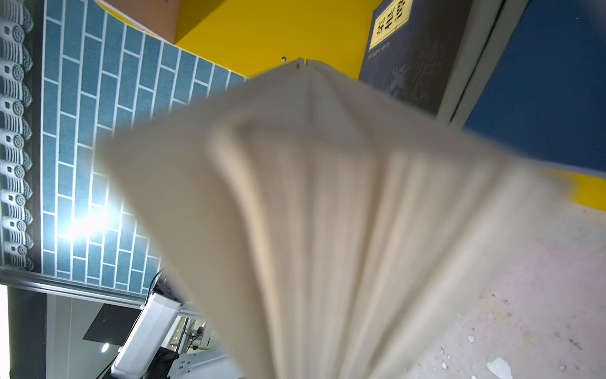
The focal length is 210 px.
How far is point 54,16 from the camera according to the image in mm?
485

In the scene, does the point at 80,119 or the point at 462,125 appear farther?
the point at 80,119

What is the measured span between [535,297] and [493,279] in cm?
3.6

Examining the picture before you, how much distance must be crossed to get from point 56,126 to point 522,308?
0.949 m

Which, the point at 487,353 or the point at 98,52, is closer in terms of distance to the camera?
the point at 487,353

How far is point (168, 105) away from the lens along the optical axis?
1.855 ft

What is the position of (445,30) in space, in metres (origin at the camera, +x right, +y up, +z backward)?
(0.089, 0.101, -0.138)

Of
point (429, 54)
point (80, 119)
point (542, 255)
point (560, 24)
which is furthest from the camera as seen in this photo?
point (80, 119)

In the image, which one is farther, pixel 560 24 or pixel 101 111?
pixel 101 111

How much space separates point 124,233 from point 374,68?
0.793 m

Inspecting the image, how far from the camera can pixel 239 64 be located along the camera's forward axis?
27.2 cm

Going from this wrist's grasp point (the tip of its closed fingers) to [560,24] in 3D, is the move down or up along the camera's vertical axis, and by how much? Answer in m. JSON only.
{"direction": "up", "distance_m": 0.130}

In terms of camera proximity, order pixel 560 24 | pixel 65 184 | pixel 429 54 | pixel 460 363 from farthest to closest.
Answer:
1. pixel 65 184
2. pixel 460 363
3. pixel 429 54
4. pixel 560 24

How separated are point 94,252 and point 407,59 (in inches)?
36.36

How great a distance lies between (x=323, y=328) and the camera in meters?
0.073

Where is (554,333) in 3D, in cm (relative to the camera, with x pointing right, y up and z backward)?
(20.3, -10.4, -17.5)

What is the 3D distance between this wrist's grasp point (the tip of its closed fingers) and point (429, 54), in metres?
0.179

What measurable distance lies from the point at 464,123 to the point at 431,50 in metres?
0.055

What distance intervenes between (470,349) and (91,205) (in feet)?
2.949

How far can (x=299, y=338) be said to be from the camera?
0.072 meters

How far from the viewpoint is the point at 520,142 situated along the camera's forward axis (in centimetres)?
10.6

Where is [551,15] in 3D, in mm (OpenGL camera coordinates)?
(123, 87, -108)

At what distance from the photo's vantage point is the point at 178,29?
9.89 inches

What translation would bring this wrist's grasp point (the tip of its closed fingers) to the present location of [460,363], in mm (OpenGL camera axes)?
(168, -118, -139)

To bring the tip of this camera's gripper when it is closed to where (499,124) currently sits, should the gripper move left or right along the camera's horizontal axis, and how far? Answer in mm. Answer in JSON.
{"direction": "right", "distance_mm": 107}

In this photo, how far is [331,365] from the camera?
0.066 m

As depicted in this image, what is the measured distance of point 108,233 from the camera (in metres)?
0.647
